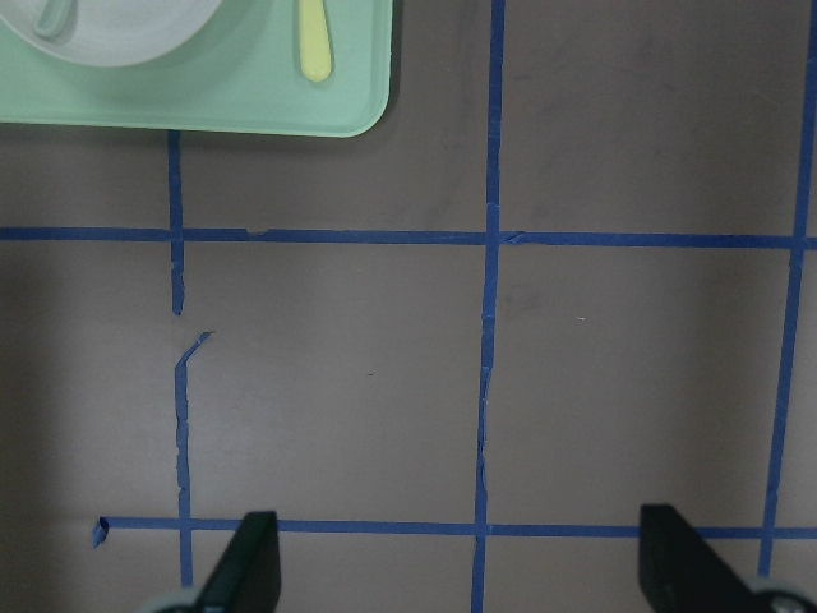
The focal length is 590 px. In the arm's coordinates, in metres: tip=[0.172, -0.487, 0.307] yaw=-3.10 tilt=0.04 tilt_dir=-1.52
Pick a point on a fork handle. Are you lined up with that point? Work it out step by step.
Fork handle: at (313, 44)
Going straight down, the gripper lands at: (430, 356)
Error right in the image ≈ -0.082 m
Error up in the image ≈ 0.239 m
Image right, in the arm's axes = (cos(yaw), sin(yaw)) = (cos(-3.10), sin(-3.10)) = (-0.999, -0.042)
Image up, in the arm's axes = (-sin(yaw), cos(yaw)) = (0.042, -0.999)
Move = error right × image right + error up × image up = -0.082 × (-0.999, -0.042) + 0.239 × (0.042, -0.999) = (0.092, -0.235) m
New position = tip + move = (0.172, -0.487) + (0.092, -0.235) = (0.264, -0.722) m
Length of the move = √(0.092² + (-0.235)²) = 0.252 m
Lined up (within 0.02 m)? 0.252 ≥ 0.02, so no
